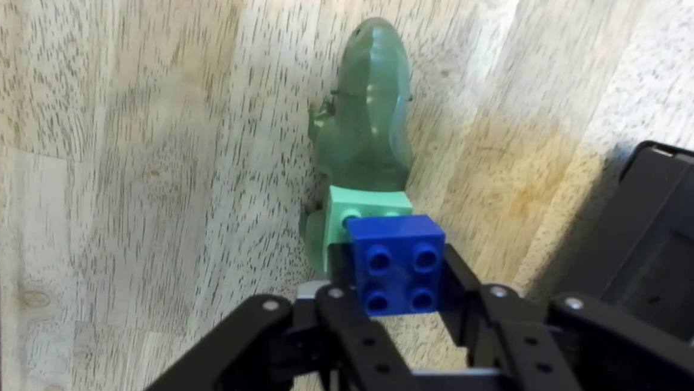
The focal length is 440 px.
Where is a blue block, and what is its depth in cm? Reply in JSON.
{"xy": [395, 264], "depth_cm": 14.8}
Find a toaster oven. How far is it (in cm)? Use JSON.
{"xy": [646, 240], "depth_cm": 21.2}
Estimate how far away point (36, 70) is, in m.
0.203
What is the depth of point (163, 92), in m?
0.212
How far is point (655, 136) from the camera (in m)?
0.248
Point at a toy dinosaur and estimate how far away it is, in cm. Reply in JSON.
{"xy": [372, 120], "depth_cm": 17.6}
